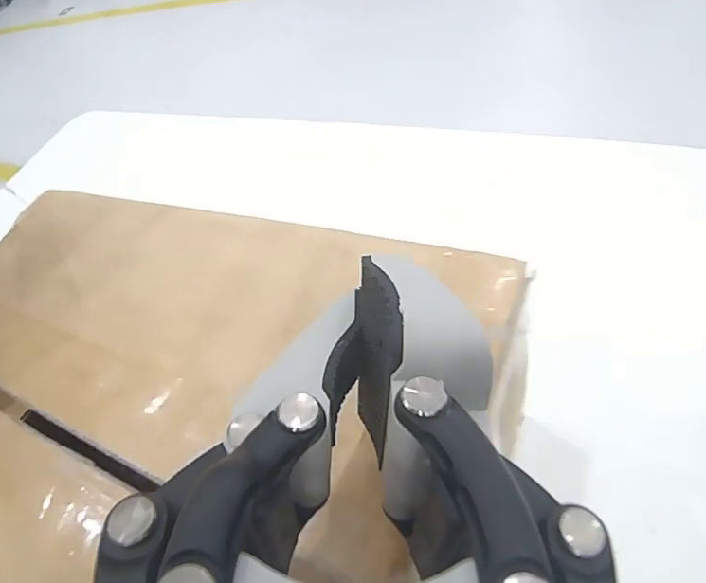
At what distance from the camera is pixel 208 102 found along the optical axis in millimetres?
1848

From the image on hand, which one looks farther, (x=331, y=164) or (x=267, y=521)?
(x=331, y=164)

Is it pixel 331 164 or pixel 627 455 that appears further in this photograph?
pixel 331 164

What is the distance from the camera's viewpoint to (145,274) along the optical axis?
0.217 meters

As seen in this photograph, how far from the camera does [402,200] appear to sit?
420 mm

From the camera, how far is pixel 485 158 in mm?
416

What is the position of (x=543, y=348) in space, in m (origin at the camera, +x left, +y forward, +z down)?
(-0.128, 0.304, 0.039)

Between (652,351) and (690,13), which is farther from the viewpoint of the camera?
(690,13)

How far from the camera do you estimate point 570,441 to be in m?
0.268

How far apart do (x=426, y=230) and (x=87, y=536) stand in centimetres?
31.5

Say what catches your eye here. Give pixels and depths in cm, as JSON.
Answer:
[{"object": "box", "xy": [158, 292], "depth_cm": 20.7}]

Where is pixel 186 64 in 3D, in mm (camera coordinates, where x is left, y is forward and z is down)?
(784, 2100, -1046)

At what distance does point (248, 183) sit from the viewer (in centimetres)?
50.9

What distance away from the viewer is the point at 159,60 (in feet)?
7.229

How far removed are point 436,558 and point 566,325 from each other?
10.40 inches

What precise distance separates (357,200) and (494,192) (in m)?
0.128

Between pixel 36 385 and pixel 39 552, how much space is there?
0.073 metres

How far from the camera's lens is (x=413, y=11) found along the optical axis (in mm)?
1764
